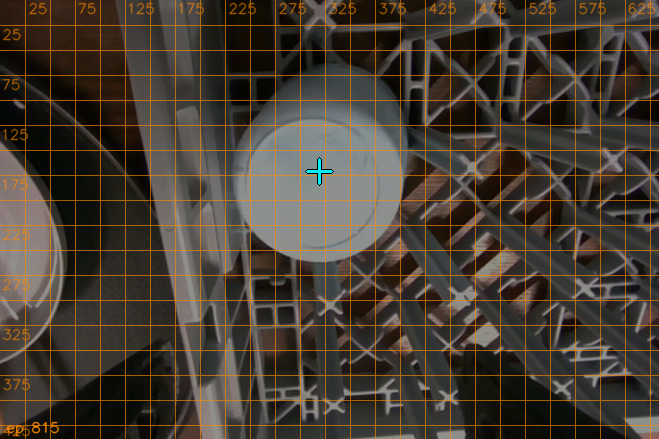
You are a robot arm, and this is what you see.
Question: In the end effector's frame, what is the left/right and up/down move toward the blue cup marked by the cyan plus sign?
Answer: right: 0.0 inches, up: 1.3 inches

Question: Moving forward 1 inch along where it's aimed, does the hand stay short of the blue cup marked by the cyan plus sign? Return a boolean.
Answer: true

